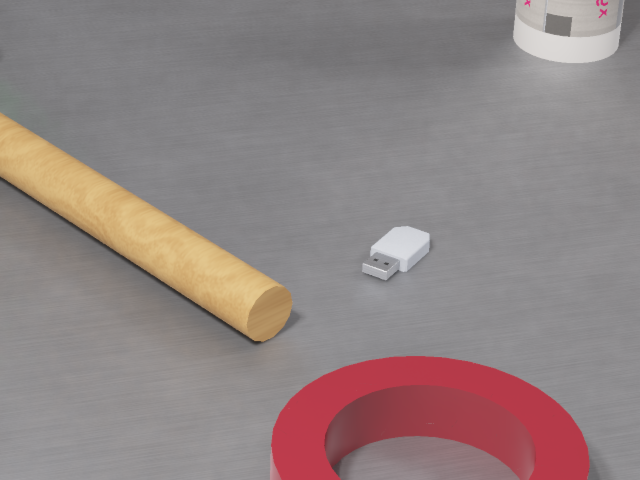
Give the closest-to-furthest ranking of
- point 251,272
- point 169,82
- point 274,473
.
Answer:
1. point 274,473
2. point 251,272
3. point 169,82

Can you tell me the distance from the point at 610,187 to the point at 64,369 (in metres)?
0.29

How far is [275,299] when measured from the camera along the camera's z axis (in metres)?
0.79

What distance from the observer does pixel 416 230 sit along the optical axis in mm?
864

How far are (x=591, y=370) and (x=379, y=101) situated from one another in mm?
243

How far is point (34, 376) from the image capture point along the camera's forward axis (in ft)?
2.53

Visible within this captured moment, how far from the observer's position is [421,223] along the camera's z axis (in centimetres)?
88.1

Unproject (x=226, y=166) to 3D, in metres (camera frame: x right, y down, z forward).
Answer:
(-0.044, -0.035, 0.919)

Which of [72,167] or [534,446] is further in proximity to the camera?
[72,167]

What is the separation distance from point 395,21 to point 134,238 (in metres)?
0.29

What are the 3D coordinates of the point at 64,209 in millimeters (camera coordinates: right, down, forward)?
(-112, -13, 856)

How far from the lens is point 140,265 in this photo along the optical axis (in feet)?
2.72

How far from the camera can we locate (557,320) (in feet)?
2.68

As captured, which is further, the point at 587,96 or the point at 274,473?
the point at 587,96

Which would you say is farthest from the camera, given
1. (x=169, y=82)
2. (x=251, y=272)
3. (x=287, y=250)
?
(x=169, y=82)

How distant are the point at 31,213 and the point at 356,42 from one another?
0.785ft

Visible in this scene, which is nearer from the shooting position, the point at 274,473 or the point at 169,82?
the point at 274,473

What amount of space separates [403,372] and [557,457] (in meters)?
0.07

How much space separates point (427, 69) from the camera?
1015 millimetres

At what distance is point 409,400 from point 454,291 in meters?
0.11

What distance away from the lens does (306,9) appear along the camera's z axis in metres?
1.07

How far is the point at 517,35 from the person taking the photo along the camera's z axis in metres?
1.04

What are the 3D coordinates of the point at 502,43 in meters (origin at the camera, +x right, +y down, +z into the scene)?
(0.097, -0.105, 1.045)
